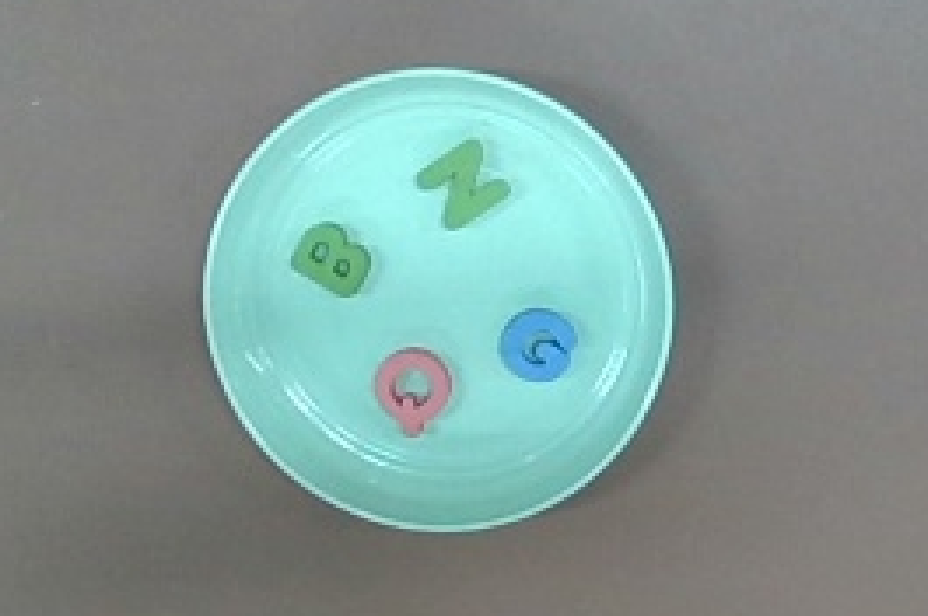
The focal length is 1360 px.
**Does the mint green plate measure less than 0.1 m from side to side?**
nope

